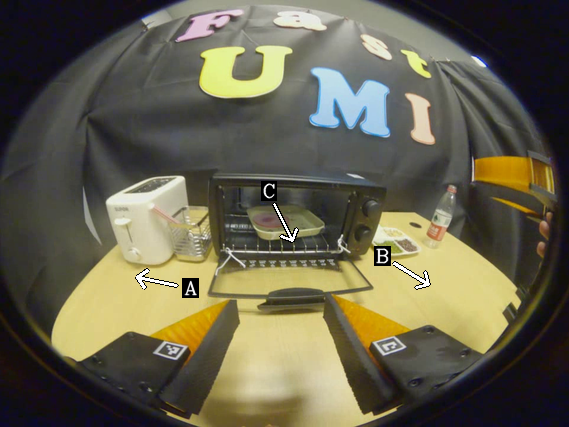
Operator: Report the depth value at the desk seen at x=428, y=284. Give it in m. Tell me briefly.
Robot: The desk seen at x=428, y=284 sits about 0.334 meters away.
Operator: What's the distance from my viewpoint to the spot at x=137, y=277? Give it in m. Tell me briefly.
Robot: 0.305 meters.
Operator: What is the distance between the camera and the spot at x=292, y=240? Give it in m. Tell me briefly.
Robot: The spot at x=292, y=240 sits about 0.425 meters away.
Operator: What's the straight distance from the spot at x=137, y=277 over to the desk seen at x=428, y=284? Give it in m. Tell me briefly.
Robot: Roughly 0.690 meters in a straight line.
